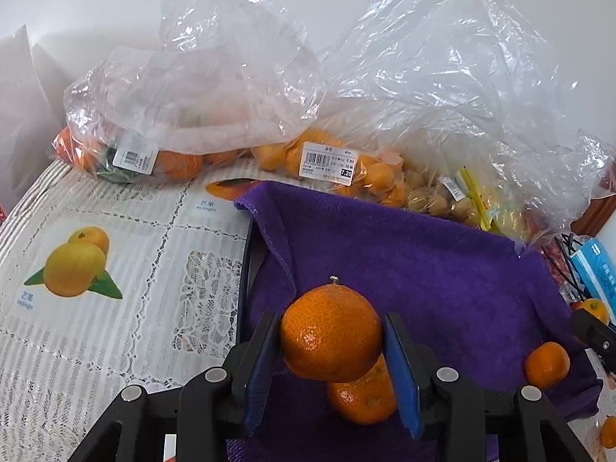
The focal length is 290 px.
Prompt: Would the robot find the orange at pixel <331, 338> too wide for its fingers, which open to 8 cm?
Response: No.

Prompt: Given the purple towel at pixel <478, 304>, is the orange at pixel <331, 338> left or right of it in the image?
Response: Left.

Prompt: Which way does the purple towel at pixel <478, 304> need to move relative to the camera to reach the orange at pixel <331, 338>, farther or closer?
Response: Closer.

